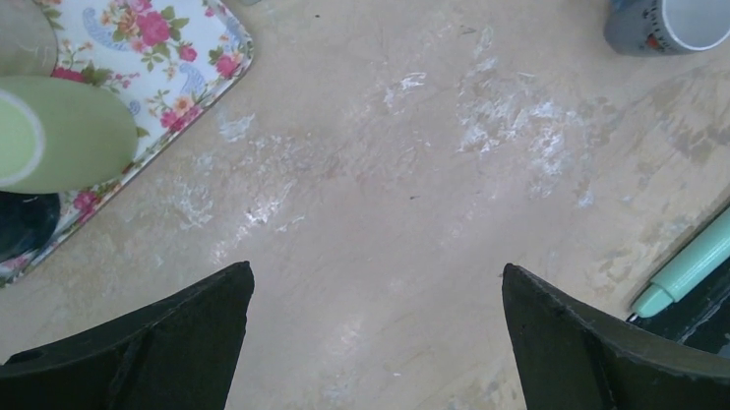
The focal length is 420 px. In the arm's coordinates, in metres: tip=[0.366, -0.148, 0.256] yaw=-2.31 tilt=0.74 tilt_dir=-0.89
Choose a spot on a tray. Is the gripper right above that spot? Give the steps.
Tray: pixel (154, 41)
Spot straight below the gripper: (352, 198)
Offset right in the picture ≈ -0.158 m
Offset up in the picture ≈ 0.128 m
Picture right, in the arm's axes = (cos(yaw), sin(yaw)) = (cos(-2.31), sin(-2.31)) = (-0.674, -0.739)
Picture up, in the arm's axes = (-sin(yaw), cos(yaw)) = (0.739, -0.674)
Move = offset right × picture right + offset up × picture up = -0.158 × (-0.674, -0.739) + 0.128 × (0.739, -0.674) = (0.201, 0.030) m
Target = tip + move = (0.366, -0.148) + (0.201, 0.030) = (0.567, -0.118) m
Distance to move = √(0.201² + 0.030²) = 0.203 m
Lined up (within 0.02 m)? 0.203 ≥ 0.02, so no
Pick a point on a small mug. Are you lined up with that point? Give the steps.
Small mug: pixel (676, 19)
Spot straight below the gripper: (352, 198)
Offset right in the picture ≈ 0.259 m
Offset up in the picture ≈ 0.151 m
Picture right, in the arm's axes = (cos(yaw), sin(yaw)) = (cos(-2.31), sin(-2.31)) = (-0.674, -0.739)
Picture up, in the arm's axes = (-sin(yaw), cos(yaw)) = (0.739, -0.674)
Move = offset right × picture right + offset up × picture up = 0.259 × (-0.674, -0.739) + 0.151 × (0.739, -0.674) = (-0.063, -0.293) m
Target = tip + move = (0.366, -0.148) + (-0.063, -0.293) = (0.303, -0.441) m
Distance to move = √((-0.063)² + (-0.293)²) = 0.300 m
Lined up (within 0.02 m)? 0.300 ≥ 0.02, so no
